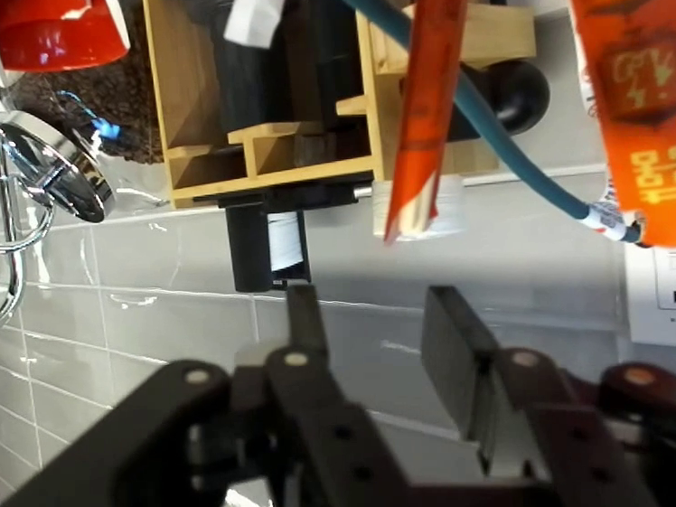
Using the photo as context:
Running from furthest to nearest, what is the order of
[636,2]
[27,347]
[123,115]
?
1. [27,347]
2. [123,115]
3. [636,2]

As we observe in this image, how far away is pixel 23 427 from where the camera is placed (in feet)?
4.496

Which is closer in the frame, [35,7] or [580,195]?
[35,7]

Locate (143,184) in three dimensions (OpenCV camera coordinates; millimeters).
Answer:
(-195, -69, 645)

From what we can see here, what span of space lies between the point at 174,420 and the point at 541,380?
0.215ft

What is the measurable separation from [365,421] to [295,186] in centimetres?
38.2

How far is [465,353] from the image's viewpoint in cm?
14.5

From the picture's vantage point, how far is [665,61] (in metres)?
0.169

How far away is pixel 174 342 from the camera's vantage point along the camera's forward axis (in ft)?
2.818

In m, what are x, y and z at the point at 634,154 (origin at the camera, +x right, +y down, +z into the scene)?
(0.074, -0.025, 0.180)

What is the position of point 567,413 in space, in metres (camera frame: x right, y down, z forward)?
(0.035, 0.025, 0.107)

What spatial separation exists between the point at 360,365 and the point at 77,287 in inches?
24.72

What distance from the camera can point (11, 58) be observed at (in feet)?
1.236

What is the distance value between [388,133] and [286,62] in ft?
0.527

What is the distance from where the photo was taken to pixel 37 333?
4.025 ft

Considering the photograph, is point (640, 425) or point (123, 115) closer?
point (640, 425)

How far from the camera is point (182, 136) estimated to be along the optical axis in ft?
1.871

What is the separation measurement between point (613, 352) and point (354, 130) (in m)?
0.228

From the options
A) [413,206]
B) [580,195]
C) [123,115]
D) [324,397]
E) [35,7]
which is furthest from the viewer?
[123,115]

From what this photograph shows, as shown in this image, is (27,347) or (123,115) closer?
(123,115)

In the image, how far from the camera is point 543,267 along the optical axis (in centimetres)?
48.7

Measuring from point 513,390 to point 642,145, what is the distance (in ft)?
0.293

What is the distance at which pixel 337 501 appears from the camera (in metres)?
0.081
